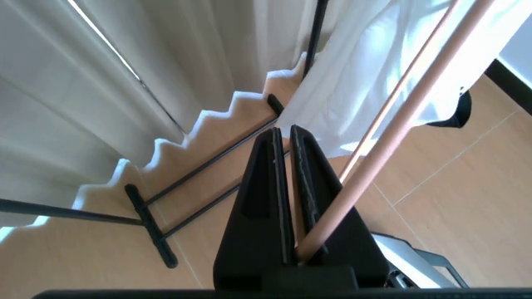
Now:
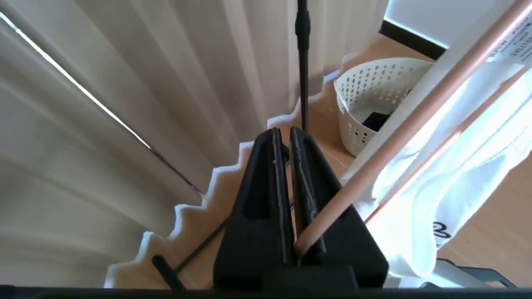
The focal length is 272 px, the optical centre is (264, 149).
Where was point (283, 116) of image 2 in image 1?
[283, 71]
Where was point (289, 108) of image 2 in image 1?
[292, 62]
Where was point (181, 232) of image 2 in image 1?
[158, 166]
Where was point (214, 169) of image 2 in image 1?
[202, 112]
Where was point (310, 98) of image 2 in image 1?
[316, 57]
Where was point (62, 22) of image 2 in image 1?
out of view
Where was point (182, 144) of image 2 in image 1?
[172, 77]
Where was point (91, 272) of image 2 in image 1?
[61, 188]
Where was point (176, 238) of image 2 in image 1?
[152, 171]
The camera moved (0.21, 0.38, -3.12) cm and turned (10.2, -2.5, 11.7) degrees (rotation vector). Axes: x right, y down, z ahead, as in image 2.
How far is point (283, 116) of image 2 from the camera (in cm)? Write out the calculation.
In image 1: (283, 71)
Lens distortion: small
With the camera's turn undone = (283, 71) rotated by (-10.2, 2.5, -11.7) degrees = (283, 118)
Parallax in y = 118 - 116 = 2 px, too small to triangulate
Depth by eye: about 144.2 cm
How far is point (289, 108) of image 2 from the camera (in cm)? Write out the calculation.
In image 1: (292, 62)
Lens distortion: small
With the camera's turn undone = (292, 62) rotated by (-10.2, 2.5, -11.7) degrees = (290, 108)
Parallax in x = 290 - 289 = 1 px, too small to triangulate
Depth by eye: about 139.8 cm
